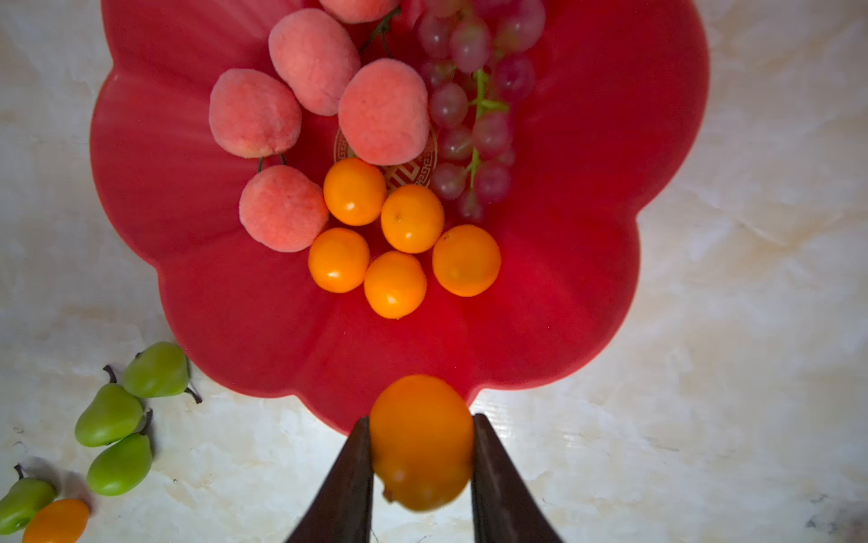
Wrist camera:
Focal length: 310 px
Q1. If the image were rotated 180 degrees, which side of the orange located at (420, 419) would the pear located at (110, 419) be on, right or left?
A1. Right

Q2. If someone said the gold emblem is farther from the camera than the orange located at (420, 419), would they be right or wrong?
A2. Right

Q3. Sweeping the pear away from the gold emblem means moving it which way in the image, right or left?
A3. Left

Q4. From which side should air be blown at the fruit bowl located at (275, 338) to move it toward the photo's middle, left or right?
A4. Left

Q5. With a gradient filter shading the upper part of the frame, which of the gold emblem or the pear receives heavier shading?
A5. The gold emblem

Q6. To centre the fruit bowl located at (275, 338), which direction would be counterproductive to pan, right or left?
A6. Right

